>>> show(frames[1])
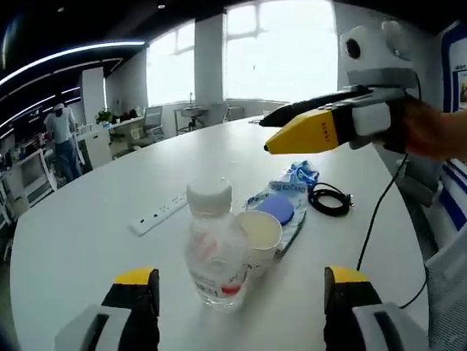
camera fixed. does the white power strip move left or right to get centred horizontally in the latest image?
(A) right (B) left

A

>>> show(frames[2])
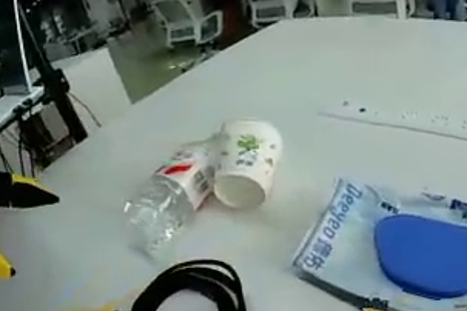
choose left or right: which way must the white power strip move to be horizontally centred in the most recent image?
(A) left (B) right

A

